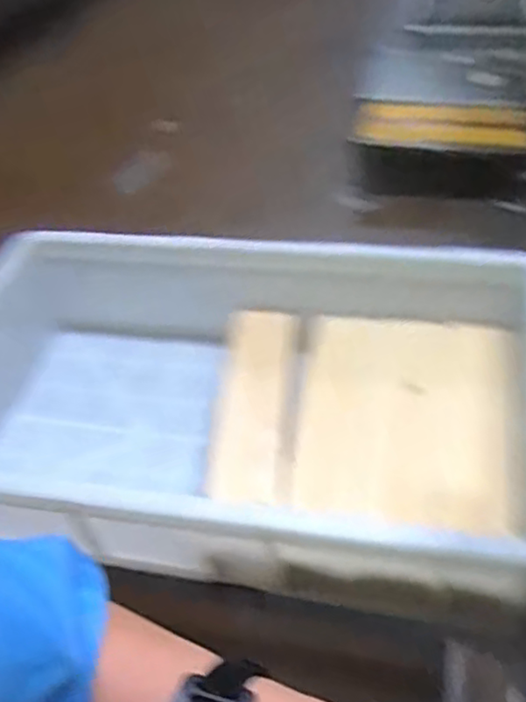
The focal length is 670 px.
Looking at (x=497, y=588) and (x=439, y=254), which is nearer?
(x=497, y=588)

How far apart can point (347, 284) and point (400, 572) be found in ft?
1.265

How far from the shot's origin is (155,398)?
0.880 m

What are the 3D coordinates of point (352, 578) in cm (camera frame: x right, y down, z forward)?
(8.1, 21.0, 58.8)

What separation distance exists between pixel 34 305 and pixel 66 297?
0.043 m

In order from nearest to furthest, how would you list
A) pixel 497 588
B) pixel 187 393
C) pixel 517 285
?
pixel 497 588
pixel 517 285
pixel 187 393

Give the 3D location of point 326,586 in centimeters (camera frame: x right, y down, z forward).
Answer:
(5.8, 22.2, 59.8)

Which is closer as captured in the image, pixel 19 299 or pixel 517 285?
pixel 517 285

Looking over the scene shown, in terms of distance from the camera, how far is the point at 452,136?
228.6cm

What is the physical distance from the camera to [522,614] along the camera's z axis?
0.546 meters

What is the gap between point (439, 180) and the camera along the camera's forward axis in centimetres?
233.3

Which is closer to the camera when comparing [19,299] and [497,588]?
[497,588]

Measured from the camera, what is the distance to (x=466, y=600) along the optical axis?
0.563 metres

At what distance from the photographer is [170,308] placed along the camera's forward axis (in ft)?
3.042

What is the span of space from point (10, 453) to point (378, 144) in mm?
1892

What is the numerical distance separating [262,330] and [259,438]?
0.164 metres

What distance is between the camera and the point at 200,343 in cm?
93.8

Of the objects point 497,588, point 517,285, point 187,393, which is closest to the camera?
point 497,588

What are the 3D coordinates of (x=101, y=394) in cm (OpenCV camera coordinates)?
(-21.7, 6.2, 89.3)

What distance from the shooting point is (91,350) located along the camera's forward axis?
94.5 centimetres

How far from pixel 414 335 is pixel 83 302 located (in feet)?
1.483

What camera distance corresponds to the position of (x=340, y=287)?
84.8 centimetres

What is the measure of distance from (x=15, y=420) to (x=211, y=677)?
649 mm
